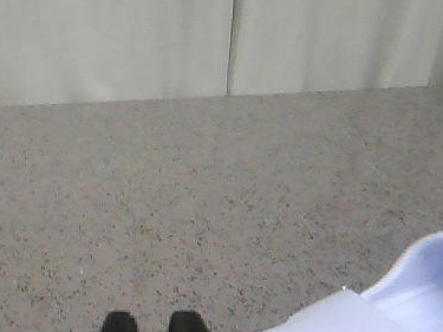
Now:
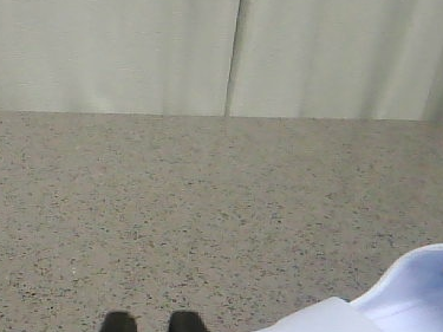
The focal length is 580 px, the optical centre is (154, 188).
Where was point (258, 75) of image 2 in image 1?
[258, 52]
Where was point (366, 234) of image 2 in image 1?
[377, 212]
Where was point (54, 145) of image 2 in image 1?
[55, 140]
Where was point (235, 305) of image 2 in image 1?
[246, 296]
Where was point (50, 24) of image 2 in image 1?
[42, 15]
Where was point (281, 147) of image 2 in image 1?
[286, 125]
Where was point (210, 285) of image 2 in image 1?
[220, 276]
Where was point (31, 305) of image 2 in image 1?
[40, 309]
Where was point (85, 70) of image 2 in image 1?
[82, 59]
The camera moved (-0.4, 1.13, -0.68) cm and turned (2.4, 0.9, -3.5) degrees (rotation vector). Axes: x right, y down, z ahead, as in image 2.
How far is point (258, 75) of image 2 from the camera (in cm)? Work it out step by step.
Same point in image 1: (258, 52)
Lens distortion: small
With the camera's turn undone = (258, 52) rotated by (-2.4, -0.9, 3.5) degrees = (255, 84)
Shift in y = 84 - 75 = 9 px, too small to triangulate
Estimated depth ≈ 65.0 cm
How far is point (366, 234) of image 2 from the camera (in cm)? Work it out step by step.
Same point in image 1: (377, 212)
Lens distortion: small
With the camera's turn undone = (377, 212) rotated by (-2.4, -0.9, 3.5) degrees = (365, 249)
Shift in y = 249 - 234 = 15 px
Pixels from centre = 249 - 188 = 61 px
Depth = (focal length · move down - pixels from centre · move ahead) / shift = (580 · 1.13 - 61 · (-0.68)) / 15 = (655.4 - (-41.48)) / 15 = 696.88 / 15 = 46.5 cm
